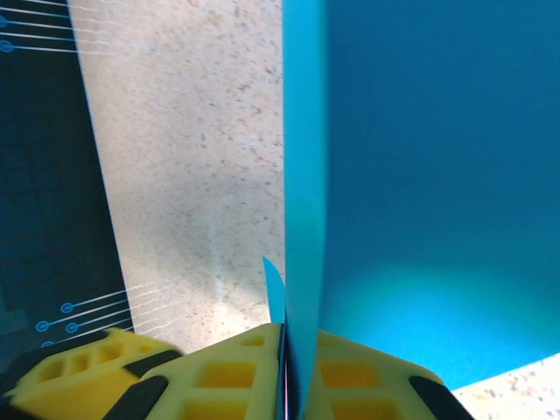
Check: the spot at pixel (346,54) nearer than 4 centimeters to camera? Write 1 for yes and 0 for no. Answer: 0
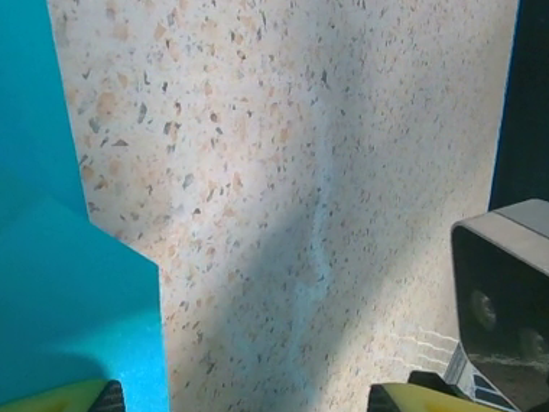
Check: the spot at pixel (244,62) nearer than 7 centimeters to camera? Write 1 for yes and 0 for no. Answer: 0
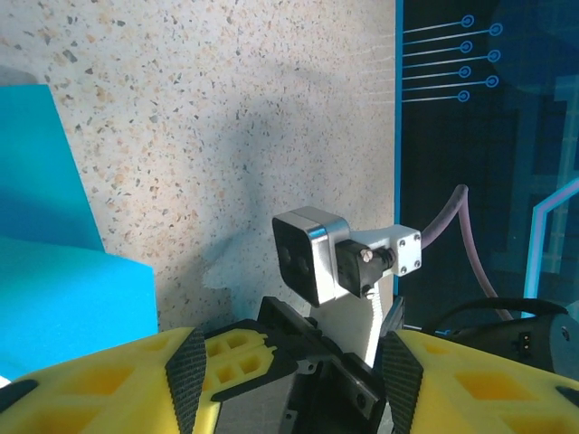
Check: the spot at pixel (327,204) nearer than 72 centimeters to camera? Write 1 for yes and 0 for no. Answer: 1
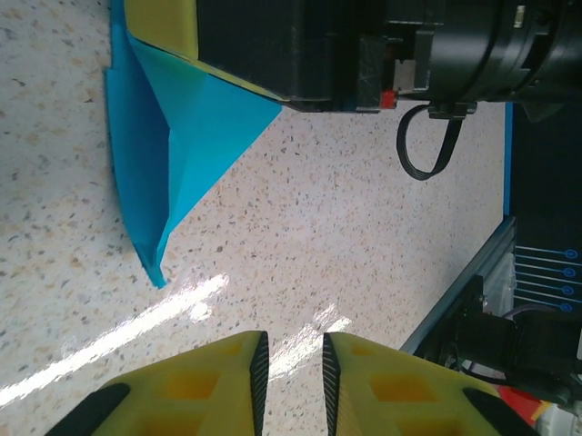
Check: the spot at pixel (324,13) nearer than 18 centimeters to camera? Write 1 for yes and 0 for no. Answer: 1
